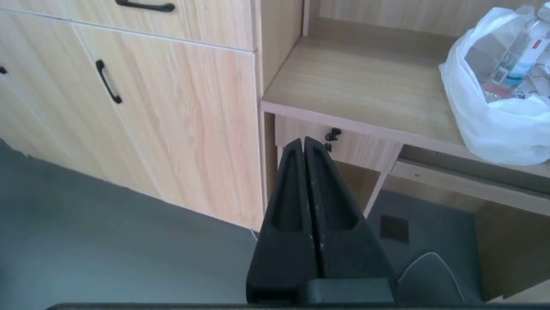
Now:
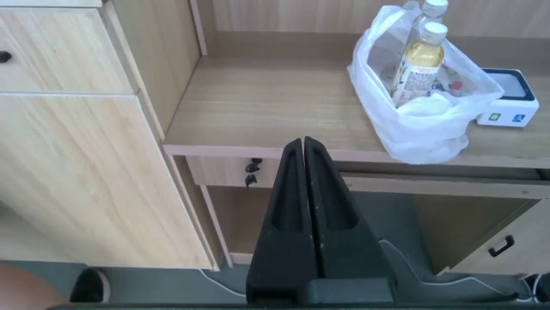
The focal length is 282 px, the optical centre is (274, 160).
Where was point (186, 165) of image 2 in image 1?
[272, 123]
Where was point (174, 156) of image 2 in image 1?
[265, 113]
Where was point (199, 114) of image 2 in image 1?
[294, 83]
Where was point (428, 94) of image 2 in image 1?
[523, 97]
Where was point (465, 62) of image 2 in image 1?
out of view
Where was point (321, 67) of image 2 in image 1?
[412, 62]
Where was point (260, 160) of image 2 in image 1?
[339, 132]
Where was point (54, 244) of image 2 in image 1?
[145, 175]
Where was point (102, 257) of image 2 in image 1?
[177, 196]
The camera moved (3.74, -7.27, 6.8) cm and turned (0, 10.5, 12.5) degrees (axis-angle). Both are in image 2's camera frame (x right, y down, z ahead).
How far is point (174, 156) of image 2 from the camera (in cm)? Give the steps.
Match in image 1: (265, 113)
Lens distortion: small
With the camera's turn undone = (265, 113) rotated by (0, -10.5, -12.5) degrees = (202, 121)
Parallax in y = 121 − 156 = -35 px
Pixels from centre = 121 − 160 = -39 px
Depth = (focal length × move down − pixels from centre × move ahead) ÷ parallax = (282 × (-7.27) − (-39) × 6.8) ÷ (-35) = (-2050.14 − (-265.2)) ÷ (-35) = -1784.94 ÷ (-35) = 51.0 cm
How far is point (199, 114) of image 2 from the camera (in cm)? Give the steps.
Match in image 1: (294, 83)
Lens distortion: small
With the camera's turn undone = (294, 83) rotated by (0, -10.5, -12.5) degrees = (225, 85)
Parallax in y = 85 − 114 = -29 px
Pixels from centre = 85 − 160 = -75 px
Depth = (focal length × move down − pixels from centre × move ahead) ÷ parallax = (282 × (-7.27) − (-75) × 6.8) ÷ (-29) = (-2050.14 − (-510)) ÷ (-29) = -1540.14 ÷ (-29) = 53.1 cm
